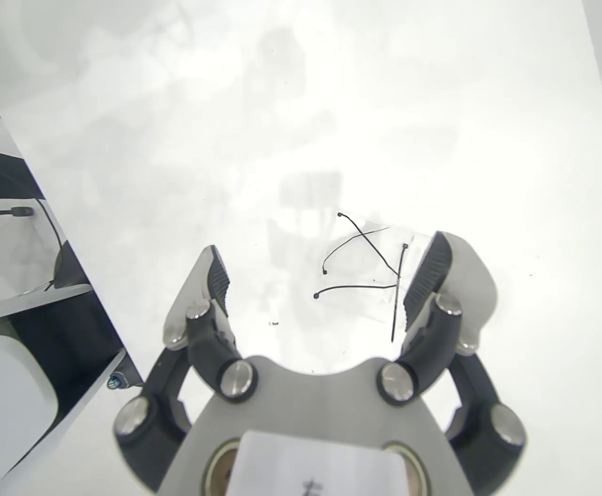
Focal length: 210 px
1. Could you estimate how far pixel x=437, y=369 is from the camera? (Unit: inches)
approx. 2.4 inches
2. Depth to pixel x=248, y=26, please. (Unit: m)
approx. 0.215 meters
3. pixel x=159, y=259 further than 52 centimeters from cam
no
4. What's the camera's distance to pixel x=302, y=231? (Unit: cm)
approx. 23.7 centimeters
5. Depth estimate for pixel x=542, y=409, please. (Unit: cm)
approx. 23.6 centimeters
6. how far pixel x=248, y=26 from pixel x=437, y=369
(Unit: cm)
approx. 31.3 centimeters
